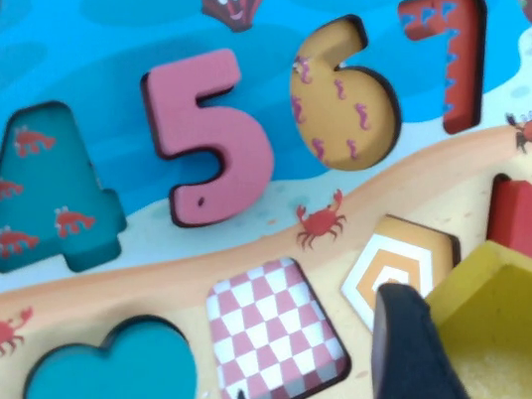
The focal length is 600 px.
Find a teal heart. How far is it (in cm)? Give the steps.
Location: (142, 369)
Edges: (39, 363), (195, 363)
Size in pixels = 195 - 39 = 156 px
Actual size ≈ 3.3 cm
Depth = focal length * actual size / size in pixels = 600 * 3.3 / 156 = 12.7 cm
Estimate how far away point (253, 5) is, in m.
0.153
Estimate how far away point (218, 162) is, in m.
0.147
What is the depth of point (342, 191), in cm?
15.7
